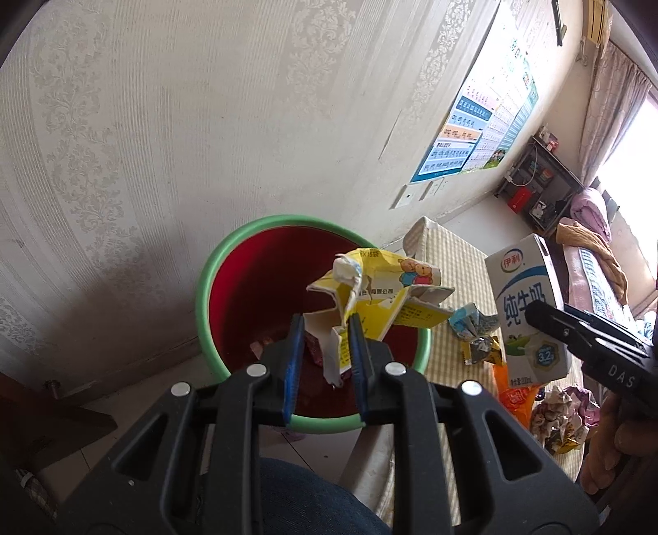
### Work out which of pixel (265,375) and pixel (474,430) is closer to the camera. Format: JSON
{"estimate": "pixel (474,430)"}

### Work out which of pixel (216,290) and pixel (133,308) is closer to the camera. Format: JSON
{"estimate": "pixel (216,290)"}

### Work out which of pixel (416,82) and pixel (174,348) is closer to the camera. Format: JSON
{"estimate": "pixel (416,82)"}

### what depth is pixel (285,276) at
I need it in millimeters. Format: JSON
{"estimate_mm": 378}

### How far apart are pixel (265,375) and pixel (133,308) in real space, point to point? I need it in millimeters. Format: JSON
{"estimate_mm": 405}

